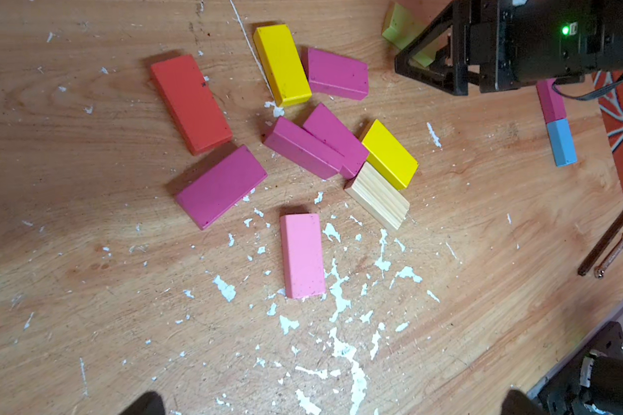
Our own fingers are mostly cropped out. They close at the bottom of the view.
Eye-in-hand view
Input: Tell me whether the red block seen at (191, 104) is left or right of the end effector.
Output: left
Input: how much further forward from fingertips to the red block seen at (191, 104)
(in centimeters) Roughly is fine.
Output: 18 centimeters
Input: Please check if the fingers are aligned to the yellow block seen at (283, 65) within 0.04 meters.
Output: no
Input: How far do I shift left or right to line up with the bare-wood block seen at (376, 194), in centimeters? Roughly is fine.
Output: 4 centimeters right
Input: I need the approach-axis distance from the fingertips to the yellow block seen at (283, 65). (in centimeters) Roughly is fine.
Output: 23 centimeters
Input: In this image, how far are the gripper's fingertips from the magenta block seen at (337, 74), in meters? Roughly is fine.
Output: 0.26 meters
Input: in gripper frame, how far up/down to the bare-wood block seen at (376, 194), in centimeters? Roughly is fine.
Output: 3 centimeters down
